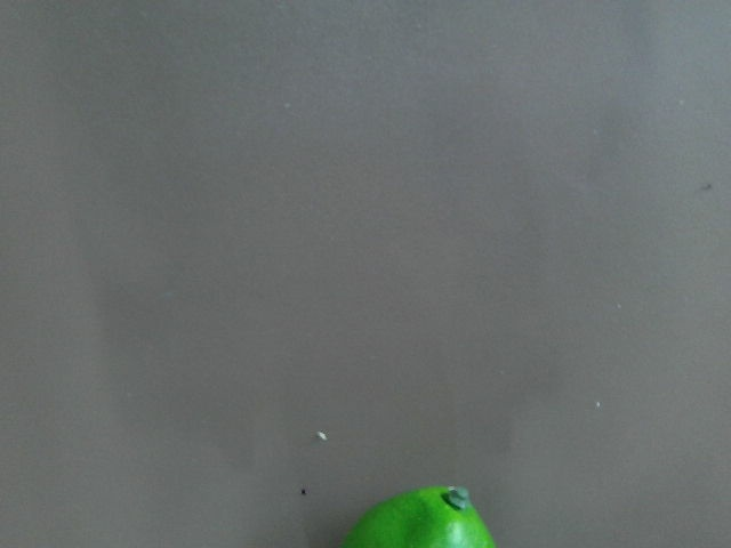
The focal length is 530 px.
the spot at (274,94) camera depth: 7.2 inches.
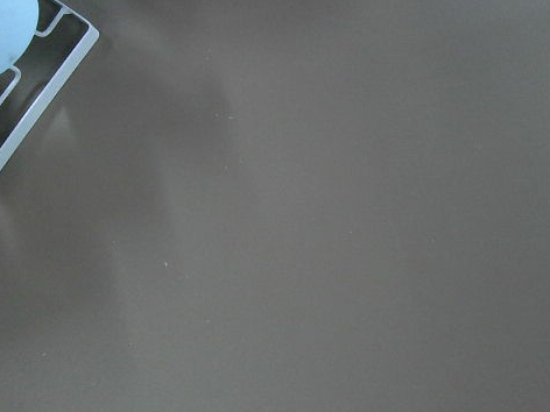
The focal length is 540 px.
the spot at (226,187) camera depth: 14.9 inches.
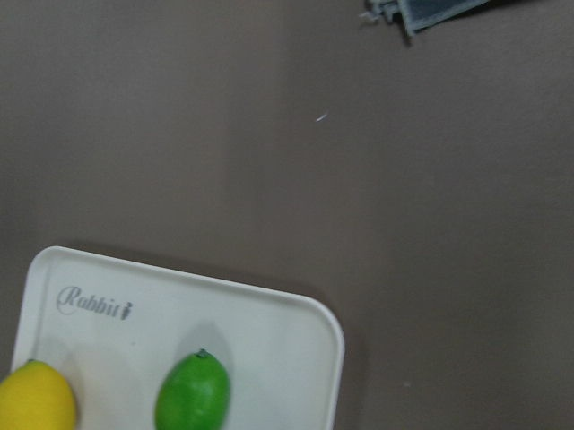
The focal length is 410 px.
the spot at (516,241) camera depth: 10.4 inches.
